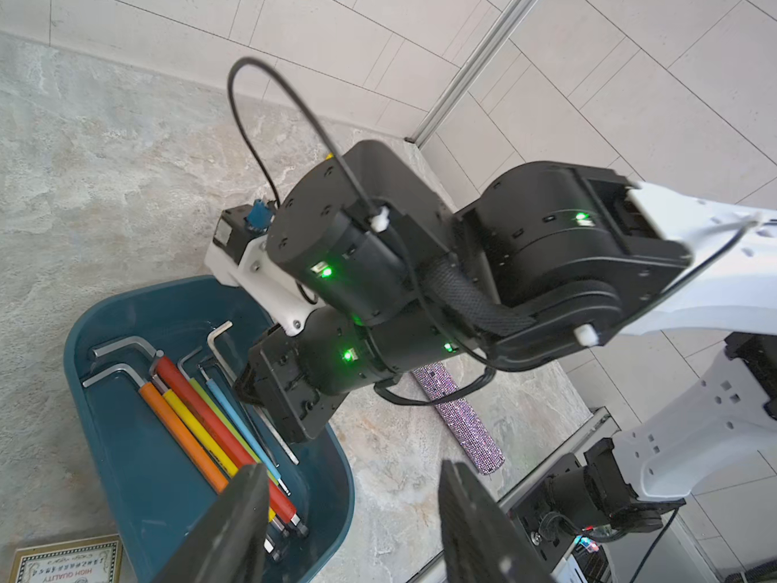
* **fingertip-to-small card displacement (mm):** left: 174 / down: 183 / forward: 72
